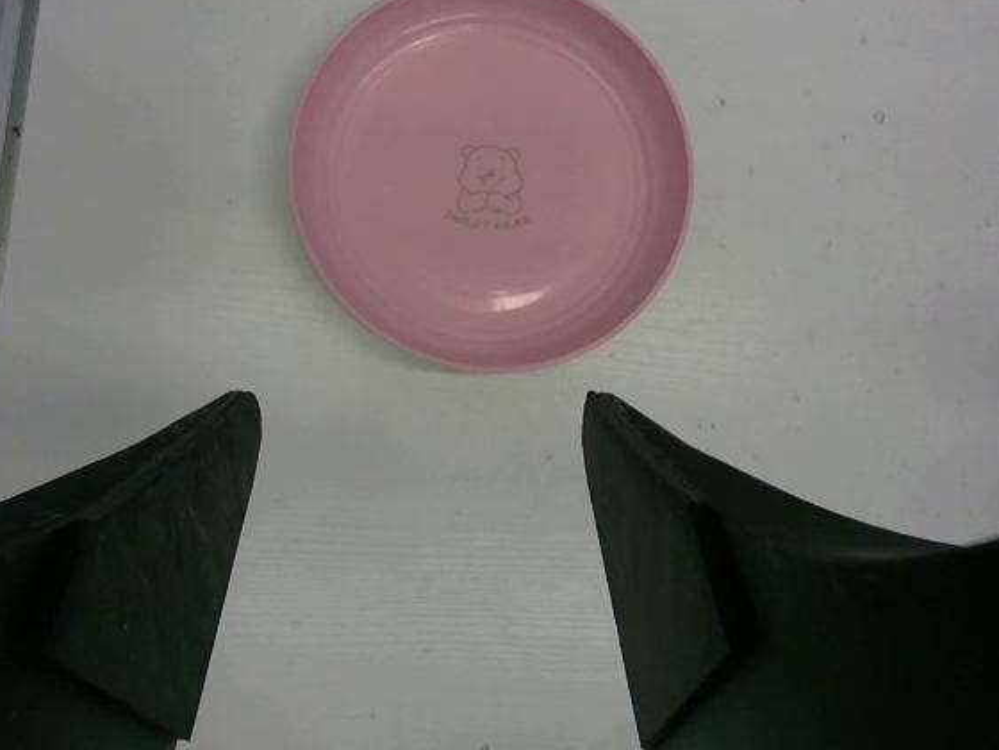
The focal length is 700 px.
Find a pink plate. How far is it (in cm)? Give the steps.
Position in the image: (491, 170)
Edge pixels: (311, 82), (672, 263)
Span in pixels = √((672 - 311)² + (263 - 82)²) = 404 px
True span ≈ 19.9 cm
Distance = focal length · true span / span in pixels = 700 · 19.9 / 404 = 34.5 cm
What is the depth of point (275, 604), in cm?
34.7
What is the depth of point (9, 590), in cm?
6.5
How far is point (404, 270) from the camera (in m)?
0.355
